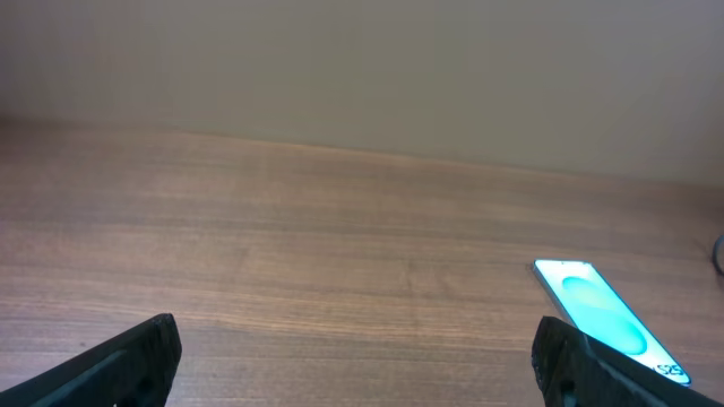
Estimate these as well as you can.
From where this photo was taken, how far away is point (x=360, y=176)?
53.2 cm.

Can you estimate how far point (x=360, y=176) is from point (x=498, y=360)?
31.4 cm.

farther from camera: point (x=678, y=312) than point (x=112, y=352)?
Yes.

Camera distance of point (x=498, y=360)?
28.9 cm.

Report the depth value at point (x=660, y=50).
54.4 cm.

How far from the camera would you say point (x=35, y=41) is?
51.1 cm.

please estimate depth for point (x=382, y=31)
52.0 cm.

